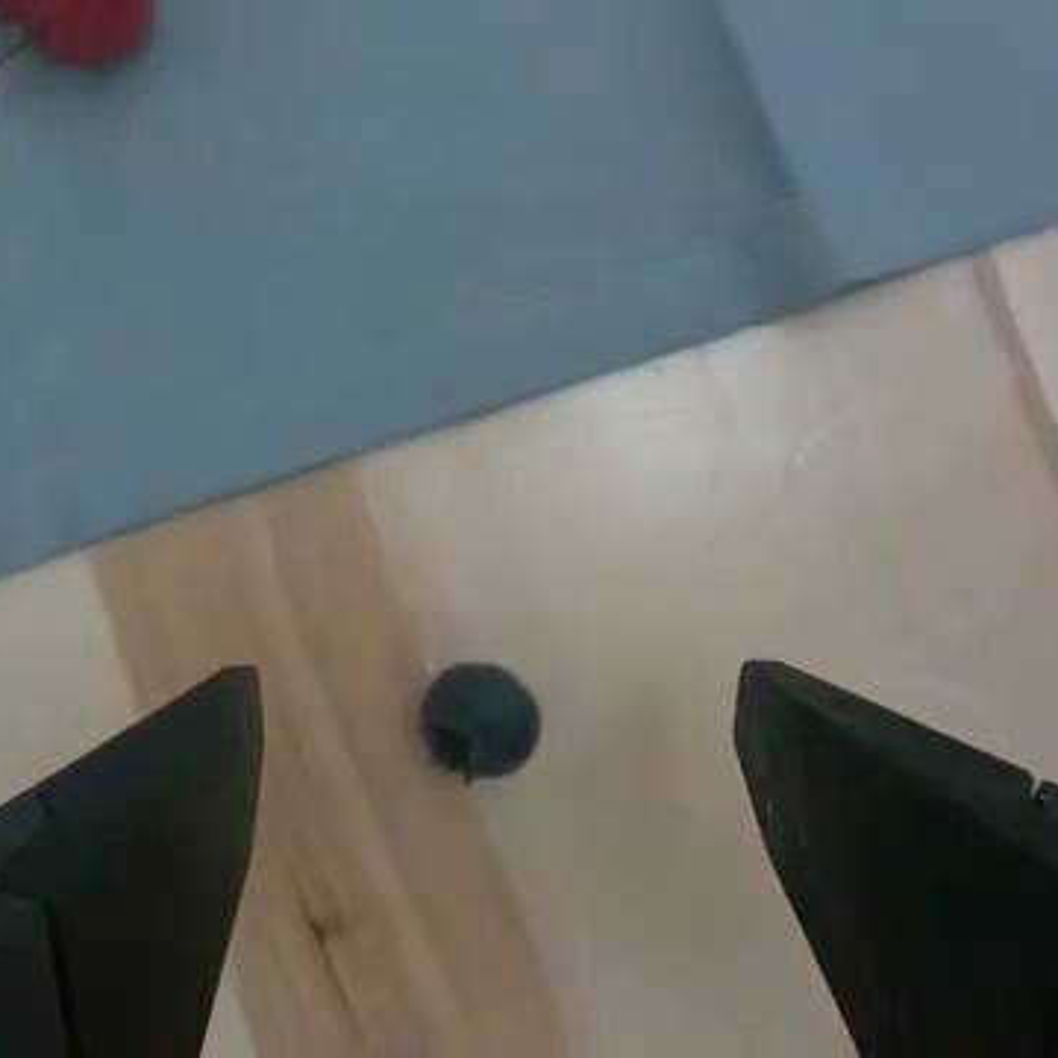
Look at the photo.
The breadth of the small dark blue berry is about 0.016 m.
